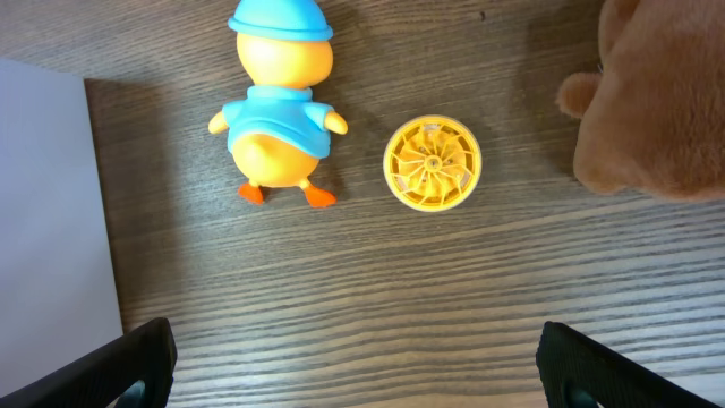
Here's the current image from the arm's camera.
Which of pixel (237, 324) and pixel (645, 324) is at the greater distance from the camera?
My answer is pixel (237, 324).

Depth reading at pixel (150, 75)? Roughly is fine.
I'd say 243 mm.

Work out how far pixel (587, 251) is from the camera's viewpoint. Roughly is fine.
I'd estimate 212 mm.

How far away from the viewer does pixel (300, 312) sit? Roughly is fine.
Roughly 244 mm from the viewpoint.

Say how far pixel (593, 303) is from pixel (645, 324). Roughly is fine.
About 31 mm apart.

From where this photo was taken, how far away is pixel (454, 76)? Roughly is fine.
I'd estimate 214 mm.

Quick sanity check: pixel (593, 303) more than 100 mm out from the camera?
Yes.

